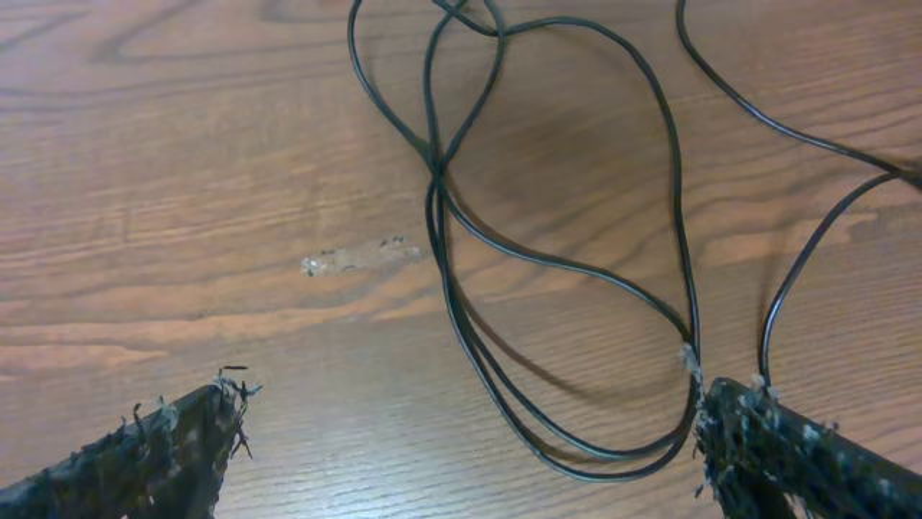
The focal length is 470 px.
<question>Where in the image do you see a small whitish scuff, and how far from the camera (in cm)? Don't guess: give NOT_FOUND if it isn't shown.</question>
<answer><360, 260>, 32.2 cm</answer>
